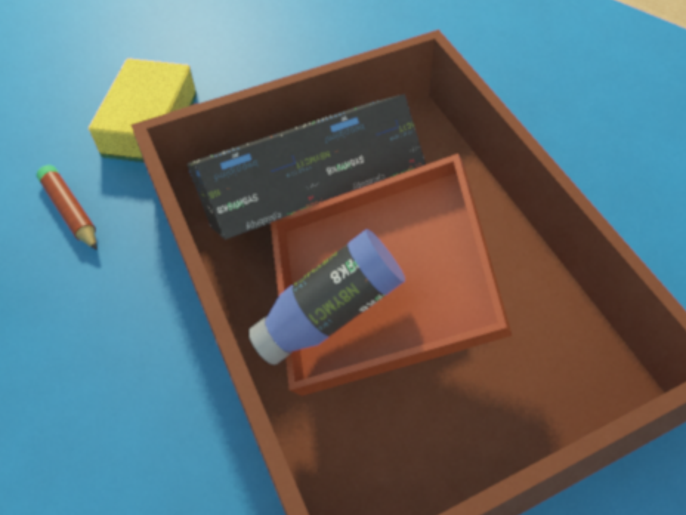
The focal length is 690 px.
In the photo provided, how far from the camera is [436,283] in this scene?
1.562ft

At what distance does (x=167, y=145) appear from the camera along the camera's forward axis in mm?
607

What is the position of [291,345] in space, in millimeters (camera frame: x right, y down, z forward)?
(-34, 58, 460)

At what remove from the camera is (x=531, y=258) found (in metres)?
0.586

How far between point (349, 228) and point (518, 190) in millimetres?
177

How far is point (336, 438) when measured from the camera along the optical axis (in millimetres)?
501

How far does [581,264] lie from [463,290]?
0.143 m

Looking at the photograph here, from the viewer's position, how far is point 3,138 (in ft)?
2.246

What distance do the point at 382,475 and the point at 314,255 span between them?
16.6cm

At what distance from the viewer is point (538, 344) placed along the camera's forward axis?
539 mm

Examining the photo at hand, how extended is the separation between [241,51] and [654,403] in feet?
1.800

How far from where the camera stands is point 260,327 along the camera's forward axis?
0.466 meters

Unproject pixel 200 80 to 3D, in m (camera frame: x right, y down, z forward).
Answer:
(-0.151, -0.187, 0.728)

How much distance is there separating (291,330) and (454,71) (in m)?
0.317

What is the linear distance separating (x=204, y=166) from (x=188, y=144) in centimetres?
12.2

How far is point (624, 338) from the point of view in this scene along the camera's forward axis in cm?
53.6

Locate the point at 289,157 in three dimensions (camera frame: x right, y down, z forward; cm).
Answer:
(-4.1, -7.6, 52.2)

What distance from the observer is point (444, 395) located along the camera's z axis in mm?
517
